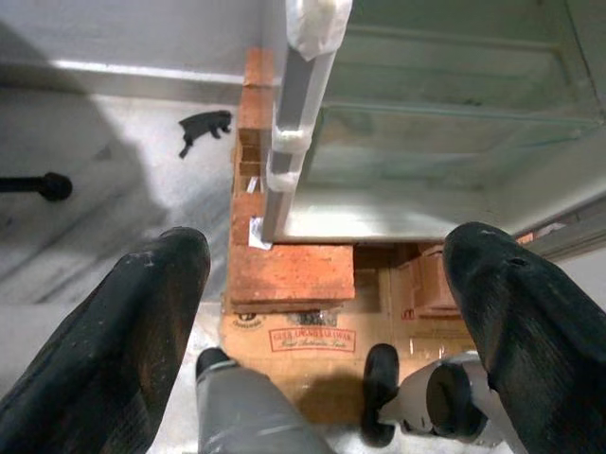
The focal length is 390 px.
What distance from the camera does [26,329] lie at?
0.69 metres

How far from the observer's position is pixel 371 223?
612 millimetres

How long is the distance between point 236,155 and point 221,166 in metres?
0.04

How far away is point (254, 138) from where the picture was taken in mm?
707

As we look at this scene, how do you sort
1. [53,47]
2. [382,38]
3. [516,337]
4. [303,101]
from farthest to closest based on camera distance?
[53,47]
[382,38]
[303,101]
[516,337]

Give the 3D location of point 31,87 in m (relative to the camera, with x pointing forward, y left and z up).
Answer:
(0.835, 0.605, 0.312)

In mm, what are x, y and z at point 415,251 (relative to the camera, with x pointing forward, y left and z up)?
(744, -213, -45)

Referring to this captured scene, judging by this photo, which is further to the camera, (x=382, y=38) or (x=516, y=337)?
(x=382, y=38)

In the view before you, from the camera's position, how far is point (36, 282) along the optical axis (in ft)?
2.37

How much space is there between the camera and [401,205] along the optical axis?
0.62 meters

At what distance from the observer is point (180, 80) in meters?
0.82

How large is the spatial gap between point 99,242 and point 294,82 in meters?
0.66

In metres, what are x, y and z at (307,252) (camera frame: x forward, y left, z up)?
(0.628, -0.002, -0.039)

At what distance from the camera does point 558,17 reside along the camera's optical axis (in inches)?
20.00

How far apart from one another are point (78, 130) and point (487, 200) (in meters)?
0.84

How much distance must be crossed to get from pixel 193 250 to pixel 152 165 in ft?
2.63

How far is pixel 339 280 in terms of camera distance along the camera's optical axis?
0.62m

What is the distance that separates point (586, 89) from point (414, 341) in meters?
0.53

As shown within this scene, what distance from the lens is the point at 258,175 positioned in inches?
32.48

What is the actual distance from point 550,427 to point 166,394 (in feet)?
0.23

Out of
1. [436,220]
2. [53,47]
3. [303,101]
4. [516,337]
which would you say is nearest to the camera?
[516,337]

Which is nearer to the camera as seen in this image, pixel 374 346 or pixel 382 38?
pixel 382 38

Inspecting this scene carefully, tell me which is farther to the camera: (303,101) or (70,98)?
(70,98)
